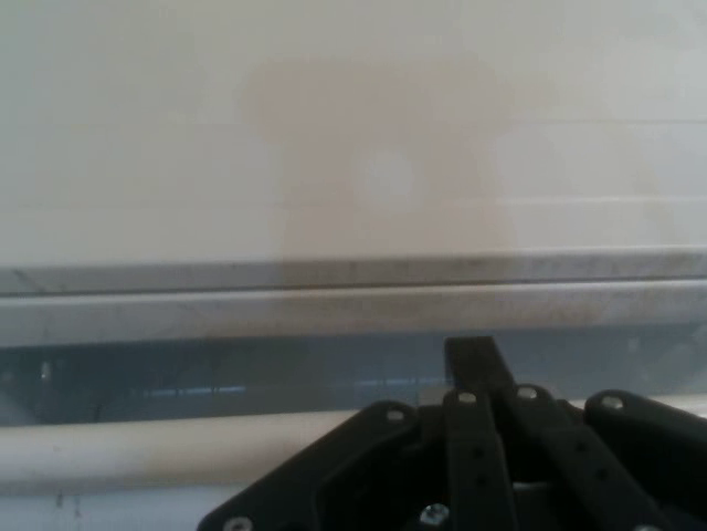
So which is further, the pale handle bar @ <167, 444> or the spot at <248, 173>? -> The spot at <248, 173>.
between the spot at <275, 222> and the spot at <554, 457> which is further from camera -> The spot at <275, 222>.
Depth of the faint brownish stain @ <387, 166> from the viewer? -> 8.9 inches.
